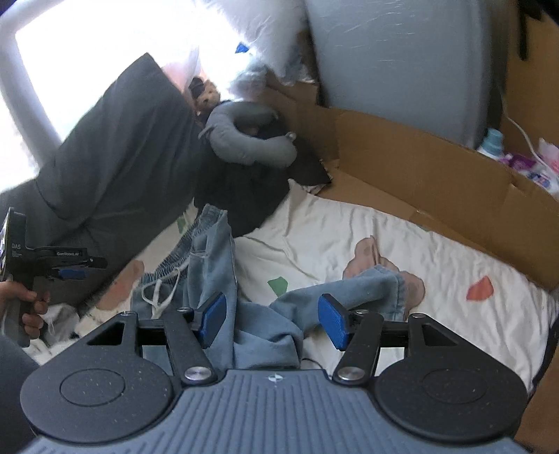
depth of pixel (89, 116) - 53.5 centimeters.
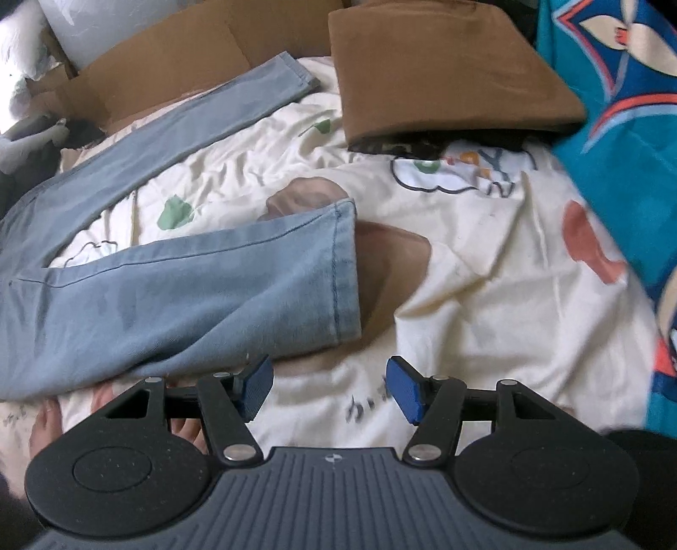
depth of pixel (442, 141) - 30.6 centimeters.
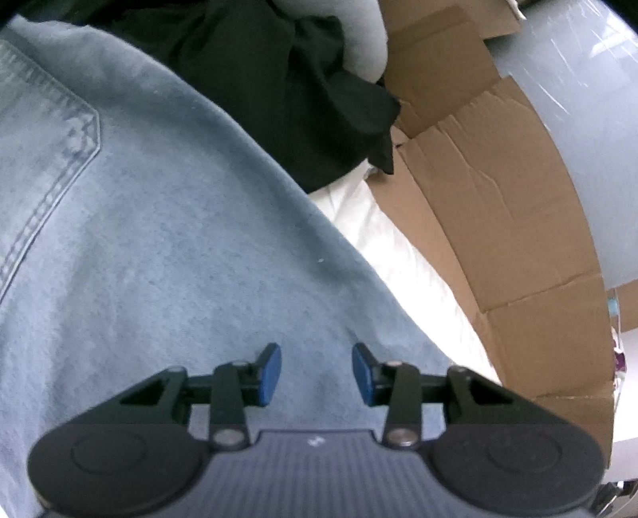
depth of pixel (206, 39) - 14.8 centimeters.
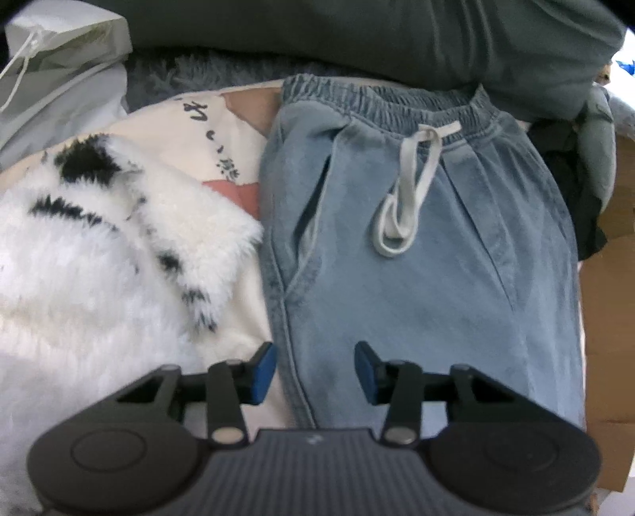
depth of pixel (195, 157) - 16.3 centimeters.
